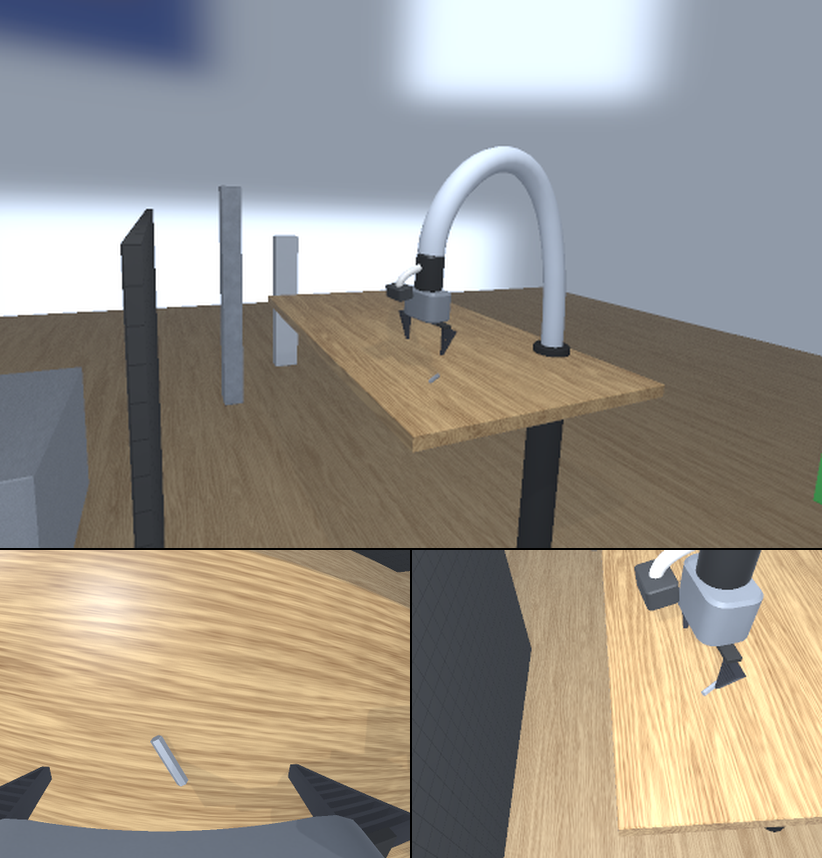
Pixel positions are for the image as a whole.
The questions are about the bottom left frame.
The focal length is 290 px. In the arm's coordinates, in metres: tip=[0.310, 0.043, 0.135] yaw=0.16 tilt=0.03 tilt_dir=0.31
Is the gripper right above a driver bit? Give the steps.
Driver bit: at (169, 760)
Where the gripper would land: (165, 714)
Gap right in the image ≈ 0.002 m
Gap up in the image ≈ -0.031 m
Image right, in the arm's axes = (cos(yaw), sin(yaw)) = (cos(0.16), sin(0.16)) = (0.987, 0.159)
Image up, in the arm's axes = (-sin(yaw), cos(yaw)) = (-0.159, 0.987)
Move = gap right · image right + gap up · image up = 0.002 · (0.987, 0.159) + (-0.031) · (-0.159, 0.987) = (0.007, -0.030) m
Goal = tip + move = (0.310, 0.043) + (0.007, -0.030) = (0.317, 0.013) m
Length of the move = √(0.007² + (-0.030)²) = 0.031 m
Lined up (within 0.02 m)? 0.031 ≥ 0.02, so no
